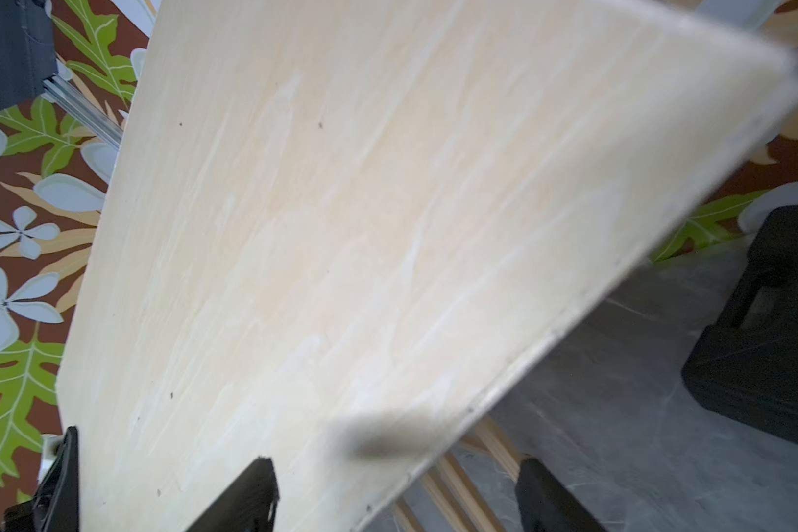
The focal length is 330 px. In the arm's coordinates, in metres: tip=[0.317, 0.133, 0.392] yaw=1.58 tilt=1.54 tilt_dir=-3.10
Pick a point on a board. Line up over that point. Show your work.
Board: pixel (398, 176)
Spot straight below the gripper: (398, 478)
Gap right in the picture ≈ 0.046 m
Gap up in the picture ≈ 0.048 m
Picture right, in the arm's axes = (cos(yaw), sin(yaw)) = (cos(1.58), sin(1.58)) = (-0.009, 1.000)
Picture up, in the arm's axes = (-sin(yaw), cos(yaw)) = (-1.000, -0.009)
Move = gap right × picture right + gap up × picture up = 0.046 × (-0.009, 1.000) + 0.048 × (-1.000, -0.009) = (-0.048, 0.046) m
New position = tip + move = (0.317, 0.133) + (-0.048, 0.046) = (0.269, 0.179) m
Length of the move = √((-0.048)² + 0.046²) = 0.066 m
Lined up before the move (within 0.02 m)? 0.066 ≥ 0.02, so no
